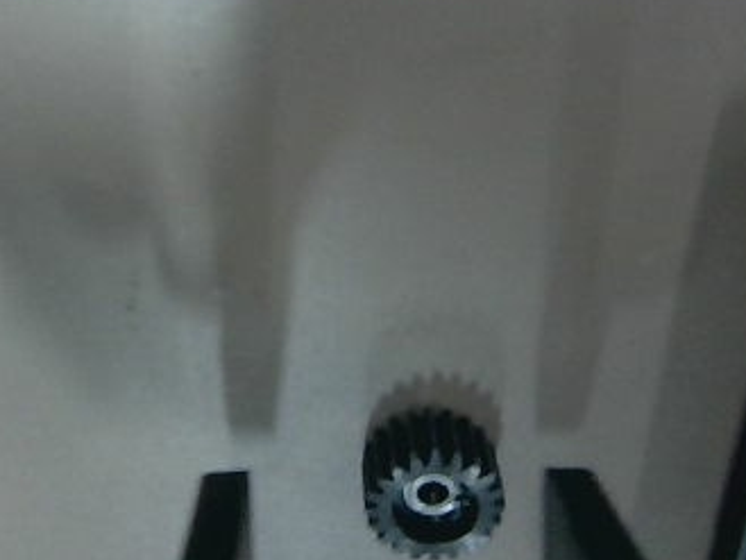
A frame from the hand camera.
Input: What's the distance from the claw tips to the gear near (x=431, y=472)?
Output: It's 0.010 m.
